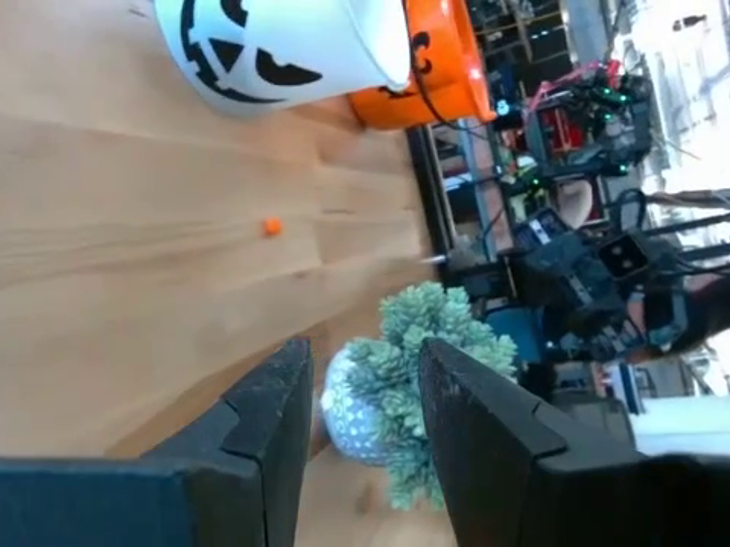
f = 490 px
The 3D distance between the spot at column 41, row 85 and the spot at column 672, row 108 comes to 5.947 m.
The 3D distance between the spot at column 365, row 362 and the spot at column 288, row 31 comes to 0.205 m.
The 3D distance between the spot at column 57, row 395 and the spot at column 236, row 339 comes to 0.118 m.
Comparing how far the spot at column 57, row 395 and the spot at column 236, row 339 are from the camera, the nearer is the spot at column 57, row 395.
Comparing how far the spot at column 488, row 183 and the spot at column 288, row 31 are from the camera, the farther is the spot at column 488, row 183.
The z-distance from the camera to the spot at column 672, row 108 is 5.028 m.
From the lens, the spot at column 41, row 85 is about 0.209 m away.
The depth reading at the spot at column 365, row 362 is 0.328 m.
